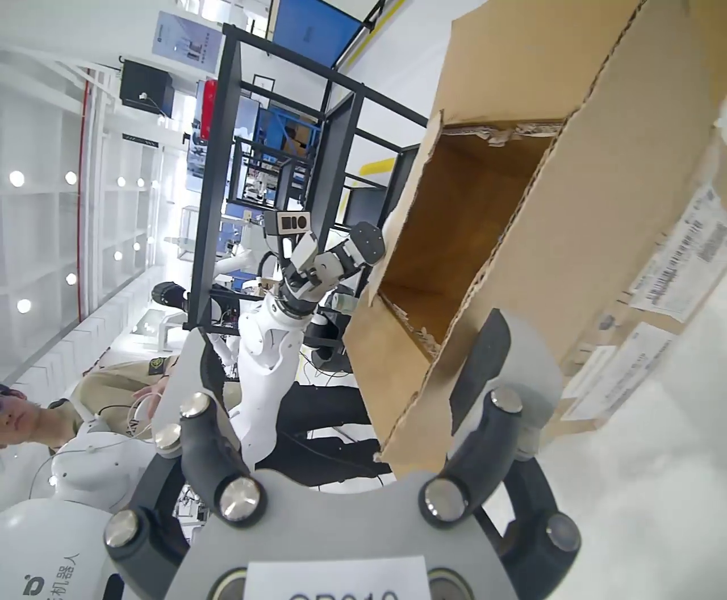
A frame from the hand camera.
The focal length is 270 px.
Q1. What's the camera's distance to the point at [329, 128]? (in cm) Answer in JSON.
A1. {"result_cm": 100.2}

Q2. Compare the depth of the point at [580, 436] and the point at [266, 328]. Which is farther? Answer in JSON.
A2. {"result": "point at [266, 328]"}

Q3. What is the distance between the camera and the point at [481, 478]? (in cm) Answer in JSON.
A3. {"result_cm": 6.1}

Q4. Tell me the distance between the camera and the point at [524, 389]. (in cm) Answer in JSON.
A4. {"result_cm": 7.3}

